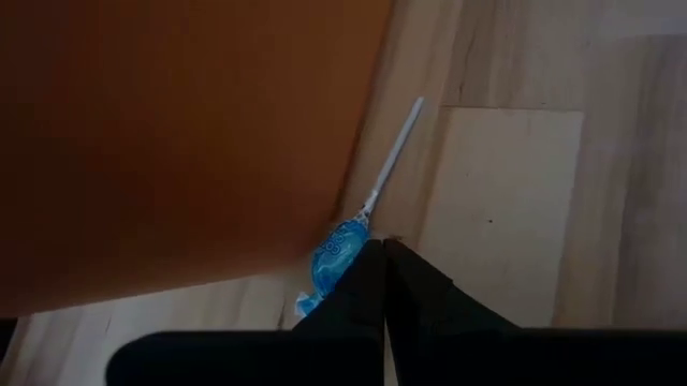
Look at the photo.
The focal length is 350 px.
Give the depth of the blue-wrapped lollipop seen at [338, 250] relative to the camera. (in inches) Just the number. 4.8
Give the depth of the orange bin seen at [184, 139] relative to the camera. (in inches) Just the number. 3.0
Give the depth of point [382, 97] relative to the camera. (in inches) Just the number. 5.6
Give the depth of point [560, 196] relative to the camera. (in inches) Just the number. 4.2
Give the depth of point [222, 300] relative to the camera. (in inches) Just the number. 6.1
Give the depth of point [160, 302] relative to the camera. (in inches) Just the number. 6.8
